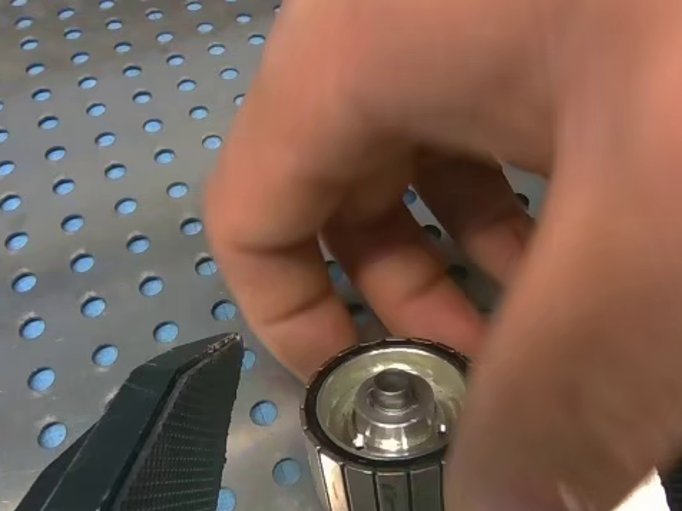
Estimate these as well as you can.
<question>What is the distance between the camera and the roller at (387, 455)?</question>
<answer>The roller at (387, 455) has a depth from the camera of 0.104 m.</answer>
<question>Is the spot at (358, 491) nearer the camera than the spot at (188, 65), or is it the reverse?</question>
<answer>Out of the spot at (358, 491) and the spot at (188, 65), closest to the camera is the spot at (358, 491).</answer>
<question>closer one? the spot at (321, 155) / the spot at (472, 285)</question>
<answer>Looking at the spot at (321, 155) and the spot at (472, 285), what sits nearer the lens is the spot at (321, 155).</answer>
